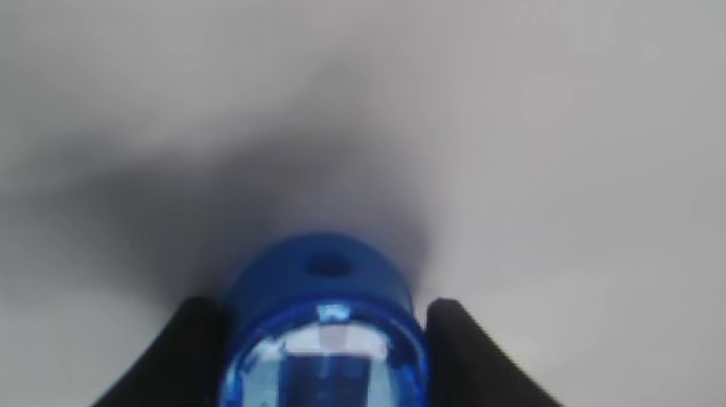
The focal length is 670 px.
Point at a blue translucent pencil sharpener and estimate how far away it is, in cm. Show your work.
Location: (326, 372)
Edges: (227, 349), (426, 356)
Size in pixels = sqrt((426 - 227)^2 + (356 - 349)^2) = 199 px
Physical size: about 3.1 cm
Distance from the camera = focal length * physical size / size in pixels = 670 * 3.1 / 199 = 10.4 cm
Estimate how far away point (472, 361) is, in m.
0.094
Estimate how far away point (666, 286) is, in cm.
12.9
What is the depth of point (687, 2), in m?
0.097
